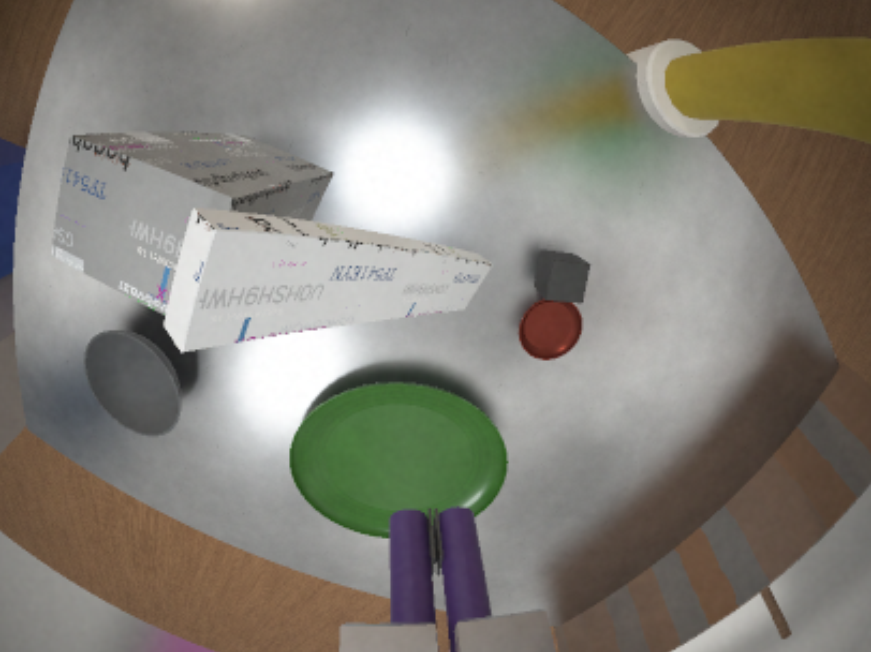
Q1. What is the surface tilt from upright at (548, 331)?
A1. About 90 deg.

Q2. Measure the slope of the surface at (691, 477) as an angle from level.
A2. About 0 deg.

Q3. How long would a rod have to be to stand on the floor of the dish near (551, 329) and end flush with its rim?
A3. About 0.8 centimetres.

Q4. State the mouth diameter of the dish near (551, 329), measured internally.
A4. About 6.0 centimetres.

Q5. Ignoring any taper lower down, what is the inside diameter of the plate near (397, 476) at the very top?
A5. About 23.7 centimetres.

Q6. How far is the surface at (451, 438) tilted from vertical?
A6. About 90 deg.

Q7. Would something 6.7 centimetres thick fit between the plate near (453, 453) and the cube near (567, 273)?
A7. Yep.

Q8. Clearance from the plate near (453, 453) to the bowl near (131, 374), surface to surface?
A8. About 12.2 centimetres.

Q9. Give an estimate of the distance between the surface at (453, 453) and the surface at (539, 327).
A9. About 16.8 centimetres.

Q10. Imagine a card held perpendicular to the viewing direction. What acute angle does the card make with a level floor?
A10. About 24 deg.

